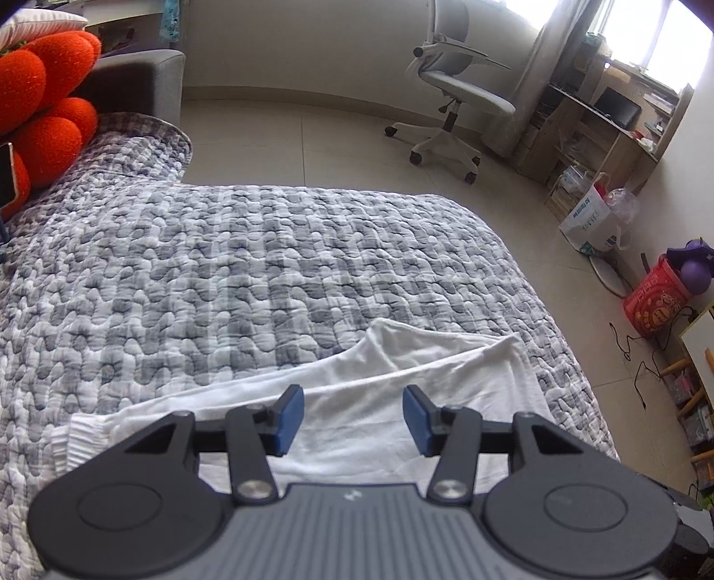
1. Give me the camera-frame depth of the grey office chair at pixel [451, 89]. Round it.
127 cm, roughly.
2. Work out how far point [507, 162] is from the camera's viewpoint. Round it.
That's 203 cm.
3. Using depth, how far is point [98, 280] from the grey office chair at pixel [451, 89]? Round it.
The distance is about 162 cm.
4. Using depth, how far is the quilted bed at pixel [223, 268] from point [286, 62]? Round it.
They're about 197 cm apart.
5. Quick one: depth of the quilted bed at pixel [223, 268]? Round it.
Approximately 28 cm.
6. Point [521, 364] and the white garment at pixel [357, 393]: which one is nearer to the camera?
Pretty sure it's the white garment at pixel [357, 393].
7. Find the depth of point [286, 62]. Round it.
Close to 156 cm.
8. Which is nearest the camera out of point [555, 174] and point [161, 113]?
That would be point [161, 113].
